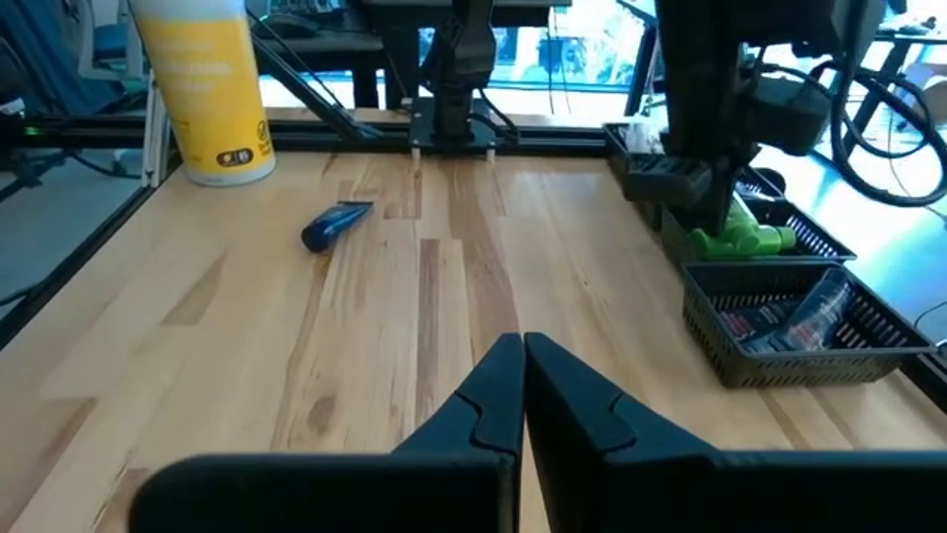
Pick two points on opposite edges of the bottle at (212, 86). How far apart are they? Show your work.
Physical size ≈ 10.2 cm
Endpoints: (162, 96), (258, 78)
Size in pixels = √((258 - 162)² + (96 - 78)²) = 98 px
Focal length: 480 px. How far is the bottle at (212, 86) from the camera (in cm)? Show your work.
Depth = focal length · physical size / size in pixels = 480 · 10.2 / 98 = 50.0 cm
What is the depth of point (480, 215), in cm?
56.8
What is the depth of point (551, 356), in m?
0.09
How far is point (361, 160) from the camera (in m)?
0.66
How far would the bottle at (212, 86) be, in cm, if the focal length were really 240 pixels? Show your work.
Depth = focal length · physical size / size in pixels = 240 · 10.2 / 98 = 25.0 cm
